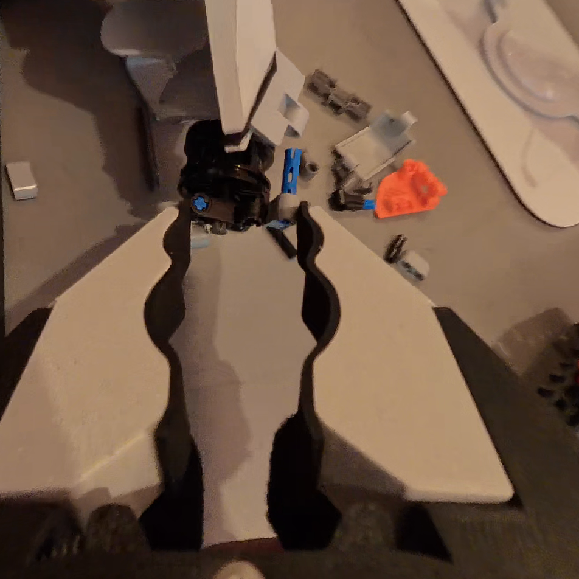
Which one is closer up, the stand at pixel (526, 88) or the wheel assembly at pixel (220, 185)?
The wheel assembly
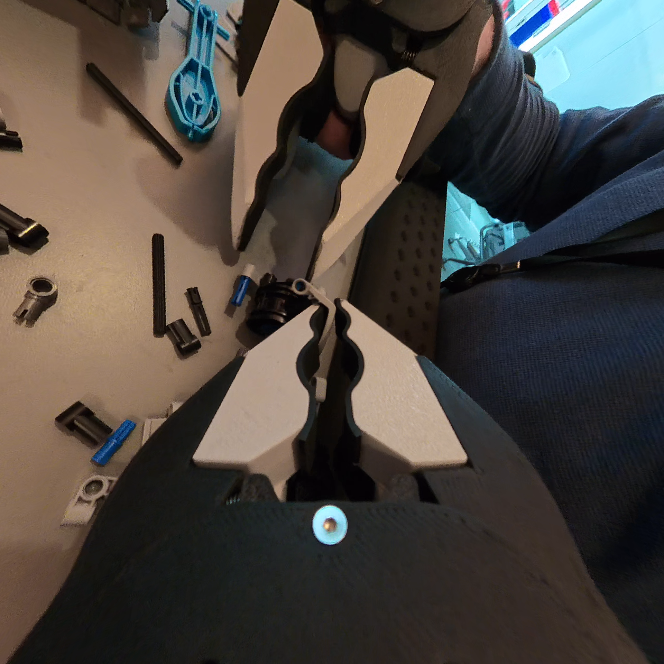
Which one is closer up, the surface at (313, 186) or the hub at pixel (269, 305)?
The hub at pixel (269, 305)
